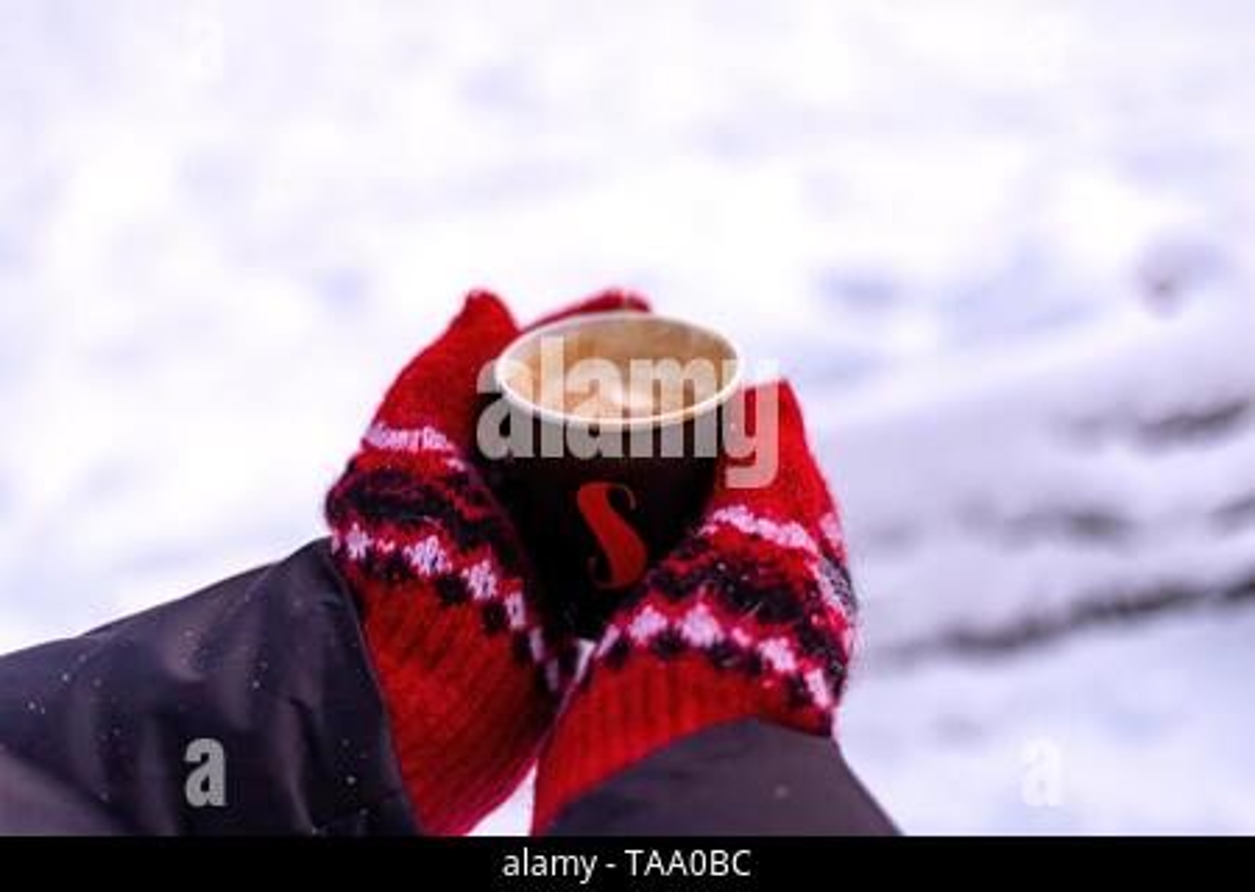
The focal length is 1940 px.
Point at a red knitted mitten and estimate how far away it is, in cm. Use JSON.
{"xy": [718, 625], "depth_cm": 57.8}
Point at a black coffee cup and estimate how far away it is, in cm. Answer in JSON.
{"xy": [609, 447], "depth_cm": 60.0}
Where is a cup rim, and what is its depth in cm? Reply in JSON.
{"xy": [617, 422], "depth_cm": 59.7}
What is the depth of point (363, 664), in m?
0.610
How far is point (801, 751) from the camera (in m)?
0.557
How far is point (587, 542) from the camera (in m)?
0.630
